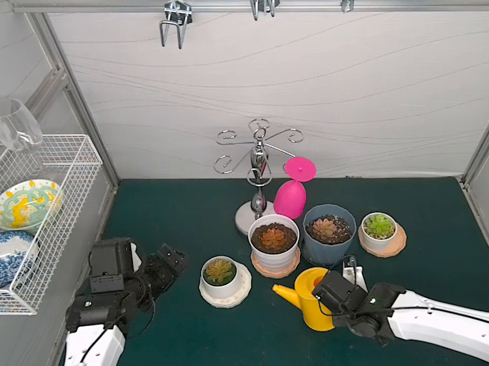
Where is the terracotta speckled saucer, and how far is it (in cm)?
(271, 274), 99.8 cm
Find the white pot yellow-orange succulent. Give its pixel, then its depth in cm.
(220, 275), 92.1 cm
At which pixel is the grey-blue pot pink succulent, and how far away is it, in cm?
(327, 230), 98.0 cm
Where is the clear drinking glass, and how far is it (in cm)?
(14, 127), 71.6 cm
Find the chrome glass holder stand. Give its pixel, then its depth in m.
(257, 152), 0.910 m
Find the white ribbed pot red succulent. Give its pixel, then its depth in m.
(274, 238), 0.958 m
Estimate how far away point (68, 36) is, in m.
0.91
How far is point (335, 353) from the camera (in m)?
0.88
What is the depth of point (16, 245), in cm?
64.7
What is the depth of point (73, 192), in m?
0.71
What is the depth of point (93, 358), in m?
0.48
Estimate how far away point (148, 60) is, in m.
0.95
